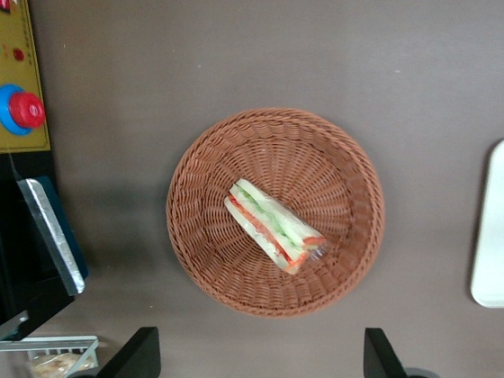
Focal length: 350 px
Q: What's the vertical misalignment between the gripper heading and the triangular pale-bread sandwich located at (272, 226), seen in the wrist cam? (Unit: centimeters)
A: 0.1 up
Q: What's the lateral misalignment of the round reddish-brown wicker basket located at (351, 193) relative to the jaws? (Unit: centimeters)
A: 10.1 right
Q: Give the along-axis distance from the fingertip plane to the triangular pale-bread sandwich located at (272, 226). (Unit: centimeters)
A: 26.9
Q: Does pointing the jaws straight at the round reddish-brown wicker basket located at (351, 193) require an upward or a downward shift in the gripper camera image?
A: up
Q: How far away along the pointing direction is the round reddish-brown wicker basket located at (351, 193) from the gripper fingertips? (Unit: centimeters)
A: 34.3
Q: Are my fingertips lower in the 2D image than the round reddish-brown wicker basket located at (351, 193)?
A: yes
